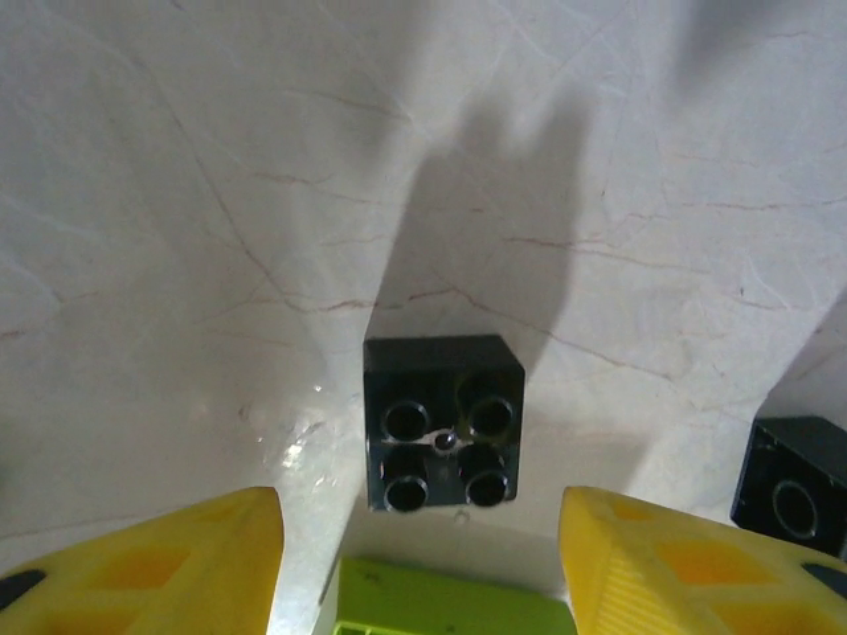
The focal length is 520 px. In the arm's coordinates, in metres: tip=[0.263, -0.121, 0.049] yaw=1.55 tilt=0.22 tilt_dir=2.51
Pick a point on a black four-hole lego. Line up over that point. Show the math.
Black four-hole lego: pixel (444, 441)
Spot straight below the gripper: (412, 478)
Gap right in the image ≈ 0.007 m
Gap up in the image ≈ 0.006 m
Image right, in the arm's axes = (cos(yaw), sin(yaw)) = (cos(1.55), sin(1.55)) = (0.021, 1.000)
Image up, in the arm's axes = (-sin(yaw), cos(yaw)) = (-1.000, 0.021)
Move = gap right × image right + gap up × image up = 0.007 × (0.021, 1.000) + 0.006 × (-1.000, 0.021) = (-0.006, 0.007) m
Goal = tip + move = (0.263, -0.121) + (-0.006, 0.007) = (0.257, -0.114) m
Distance to move = √((-0.006)² + 0.007²) = 0.009 m
Lined up already (within 0.02 m)? 0.009 < 0.02, so yes
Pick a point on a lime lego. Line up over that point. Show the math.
Lime lego: pixel (450, 611)
Spot straight below the gripper: (412, 478)
Gap right in the image ≈ 0.010 m
Gap up in the image ≈ -0.043 m
Image right, in the arm's axes = (cos(yaw), sin(yaw)) = (cos(1.55), sin(1.55)) = (0.021, 1.000)
Image up, in the arm's axes = (-sin(yaw), cos(yaw)) = (-1.000, 0.021)
Move = gap right × image right + gap up × image up = 0.010 × (0.021, 1.000) + (-0.043) × (-1.000, 0.021) = (0.043, 0.009) m
Goal = tip + move = (0.263, -0.121) + (0.043, 0.009) = (0.306, -0.112) m
Distance to move = √(0.043² + 0.009²) = 0.044 m
Lined up already (within 0.02 m)? 0.044 ≥ 0.02, so no
